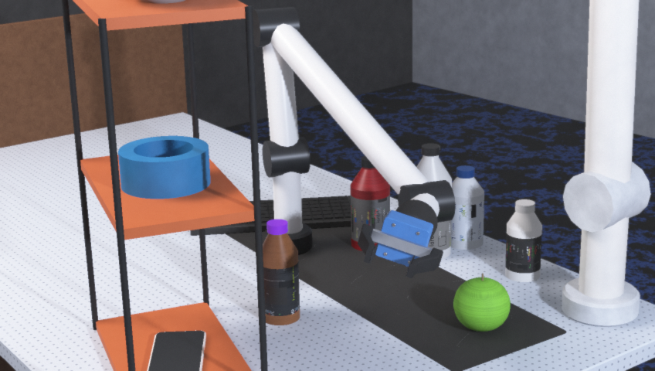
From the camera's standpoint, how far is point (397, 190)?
168.3cm

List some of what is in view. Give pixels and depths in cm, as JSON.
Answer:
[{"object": "bottle", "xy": [368, 200], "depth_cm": 190.2}]

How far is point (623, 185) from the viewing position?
5.238ft

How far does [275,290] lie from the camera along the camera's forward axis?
1.65 metres

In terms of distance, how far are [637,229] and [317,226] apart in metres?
2.49

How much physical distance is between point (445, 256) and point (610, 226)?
35.8cm

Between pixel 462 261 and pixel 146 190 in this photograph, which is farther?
pixel 462 261

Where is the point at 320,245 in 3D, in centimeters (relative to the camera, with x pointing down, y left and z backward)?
(10.2, 1.1, -196.4)

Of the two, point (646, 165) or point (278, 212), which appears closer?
point (278, 212)

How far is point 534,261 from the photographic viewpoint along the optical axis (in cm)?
179.3

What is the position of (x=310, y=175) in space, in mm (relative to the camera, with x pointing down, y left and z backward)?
(-20, 34, -2322)

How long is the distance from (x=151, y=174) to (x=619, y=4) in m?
0.65

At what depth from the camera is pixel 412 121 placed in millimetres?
5679

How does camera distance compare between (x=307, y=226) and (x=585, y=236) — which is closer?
(x=585, y=236)

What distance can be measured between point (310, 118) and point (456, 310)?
418.7cm

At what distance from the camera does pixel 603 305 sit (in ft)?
5.36

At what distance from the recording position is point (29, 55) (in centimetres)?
253.9

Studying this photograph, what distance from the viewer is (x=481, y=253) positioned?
1913 millimetres
